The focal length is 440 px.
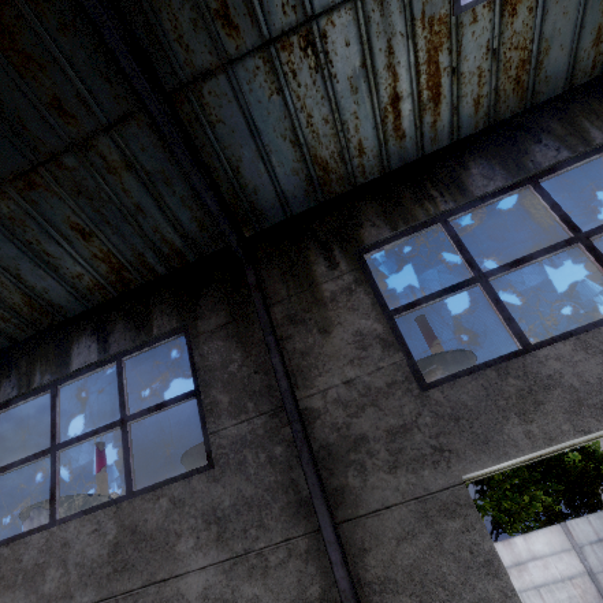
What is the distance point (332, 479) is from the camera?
4313 mm

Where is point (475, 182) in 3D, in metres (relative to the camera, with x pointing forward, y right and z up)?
(5.84, 2.12, 1.42)

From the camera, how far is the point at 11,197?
16.8ft

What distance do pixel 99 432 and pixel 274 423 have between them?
2.46 meters

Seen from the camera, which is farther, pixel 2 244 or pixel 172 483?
pixel 2 244

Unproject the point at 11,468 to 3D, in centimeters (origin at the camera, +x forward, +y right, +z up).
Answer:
(547, -398, -229)

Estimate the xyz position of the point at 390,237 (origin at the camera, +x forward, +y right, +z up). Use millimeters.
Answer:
(5827, 1103, 773)

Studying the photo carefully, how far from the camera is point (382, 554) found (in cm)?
385

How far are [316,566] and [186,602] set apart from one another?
1395 millimetres

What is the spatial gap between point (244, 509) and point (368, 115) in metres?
4.82

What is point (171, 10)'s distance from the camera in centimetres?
439

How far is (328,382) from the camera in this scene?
4901mm

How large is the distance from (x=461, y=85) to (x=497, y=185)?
1.26 meters

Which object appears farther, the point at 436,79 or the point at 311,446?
the point at 436,79

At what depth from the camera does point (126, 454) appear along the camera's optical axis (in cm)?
514

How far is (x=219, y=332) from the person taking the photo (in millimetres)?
5666

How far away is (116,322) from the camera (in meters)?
6.27

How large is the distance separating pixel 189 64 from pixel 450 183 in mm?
3401

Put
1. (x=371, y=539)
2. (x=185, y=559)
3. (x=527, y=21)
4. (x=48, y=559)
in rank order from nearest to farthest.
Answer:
(x=371, y=539) < (x=185, y=559) < (x=48, y=559) < (x=527, y=21)

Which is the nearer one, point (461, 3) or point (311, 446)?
point (311, 446)

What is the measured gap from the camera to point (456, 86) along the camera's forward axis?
5762 millimetres

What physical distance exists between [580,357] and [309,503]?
2.98m

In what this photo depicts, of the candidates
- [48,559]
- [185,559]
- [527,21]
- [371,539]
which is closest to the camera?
[371,539]
